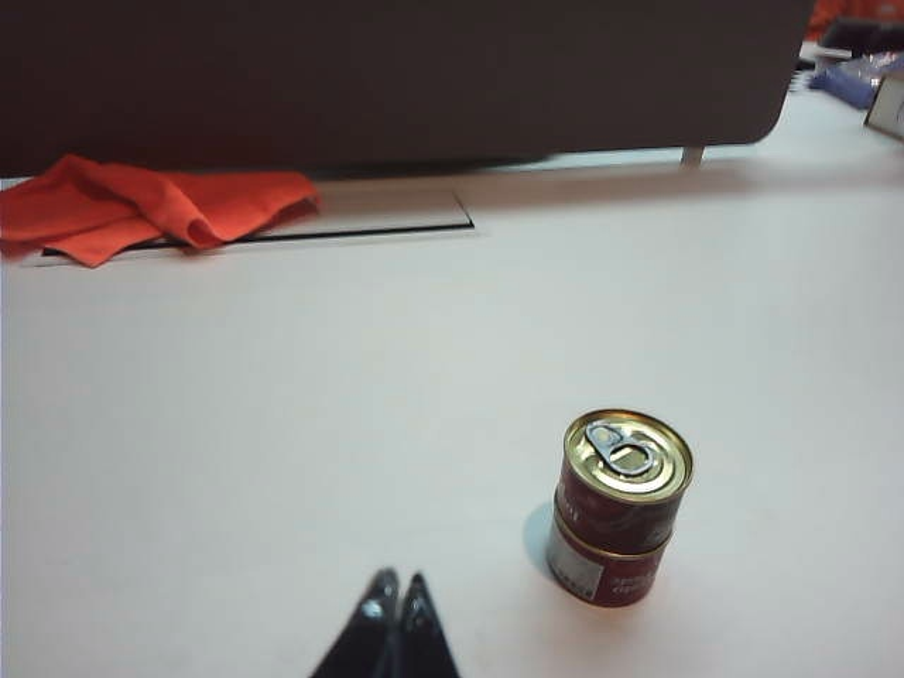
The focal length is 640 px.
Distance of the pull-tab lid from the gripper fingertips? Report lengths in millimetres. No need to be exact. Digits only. 185
